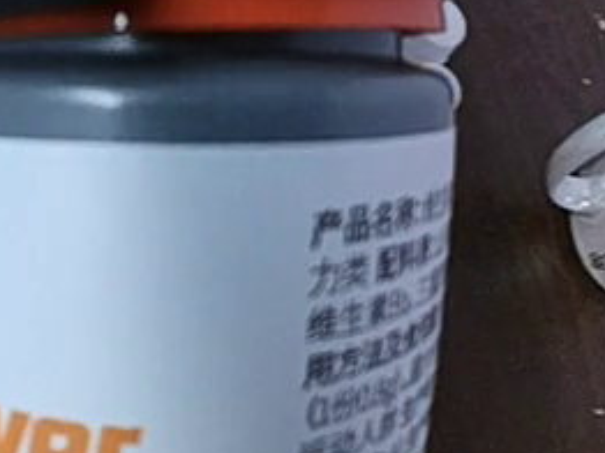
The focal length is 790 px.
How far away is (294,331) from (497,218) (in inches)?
14.83

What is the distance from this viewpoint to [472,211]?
16.08 inches

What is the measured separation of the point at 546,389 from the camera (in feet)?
1.297

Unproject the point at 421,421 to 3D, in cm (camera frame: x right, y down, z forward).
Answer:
(1.1, 1.8, 6.9)

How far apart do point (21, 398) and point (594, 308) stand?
1.368 feet

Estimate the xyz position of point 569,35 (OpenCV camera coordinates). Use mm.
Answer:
(176, -116, 480)

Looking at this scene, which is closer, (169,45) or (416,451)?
(169,45)

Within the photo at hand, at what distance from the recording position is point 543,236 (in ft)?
1.385

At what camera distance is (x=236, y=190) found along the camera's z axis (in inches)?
1.89

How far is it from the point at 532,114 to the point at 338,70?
1.373ft

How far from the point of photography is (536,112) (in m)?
0.448

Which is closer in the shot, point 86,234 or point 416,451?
point 86,234

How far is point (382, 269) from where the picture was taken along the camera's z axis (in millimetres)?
56

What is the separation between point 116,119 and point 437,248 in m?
0.030

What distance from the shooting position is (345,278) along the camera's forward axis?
54mm

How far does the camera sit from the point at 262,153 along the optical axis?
0.048 m

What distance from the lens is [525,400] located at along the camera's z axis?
38.9 cm

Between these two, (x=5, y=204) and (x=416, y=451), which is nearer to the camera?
(x=5, y=204)

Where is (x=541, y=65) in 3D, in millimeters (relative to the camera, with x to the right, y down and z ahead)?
(149, -93, 461)

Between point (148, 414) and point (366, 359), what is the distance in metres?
0.016

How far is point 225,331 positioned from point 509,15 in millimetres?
455
